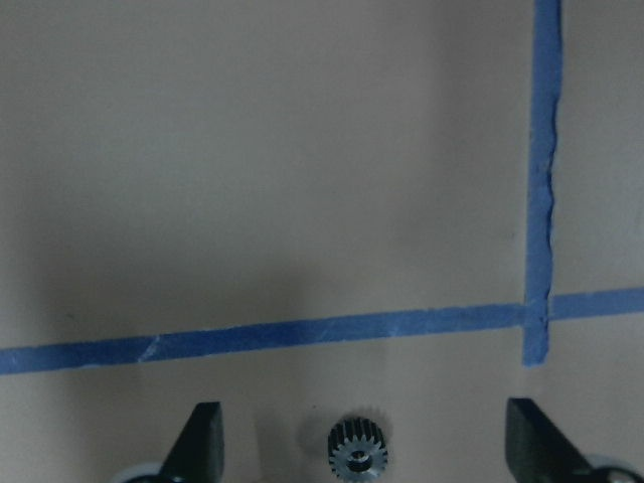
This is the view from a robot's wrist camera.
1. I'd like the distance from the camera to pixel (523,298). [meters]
0.169 meters
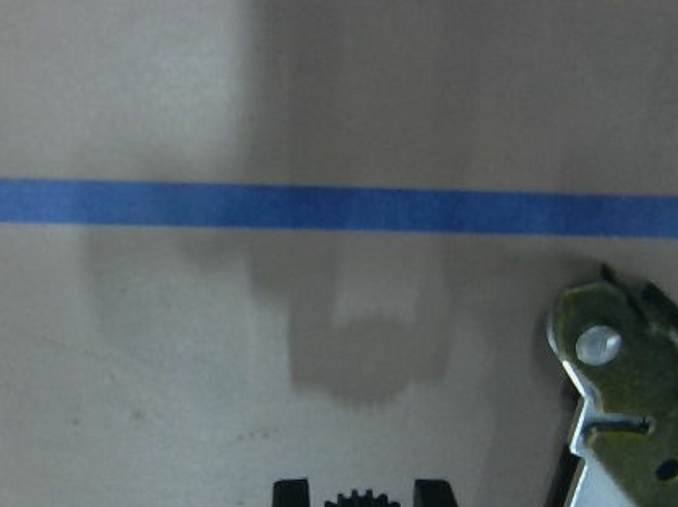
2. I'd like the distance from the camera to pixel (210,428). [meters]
0.181 meters
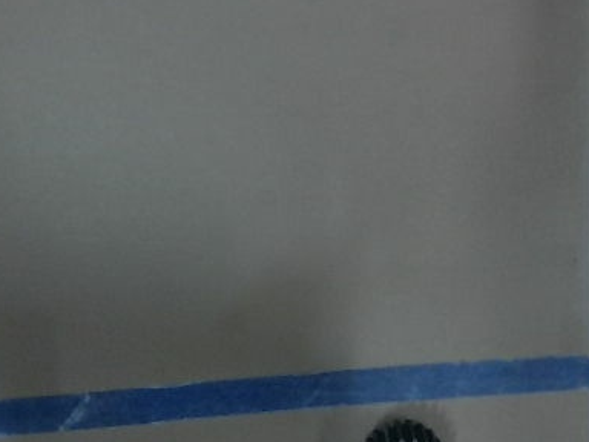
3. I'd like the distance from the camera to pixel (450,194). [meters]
0.174 meters
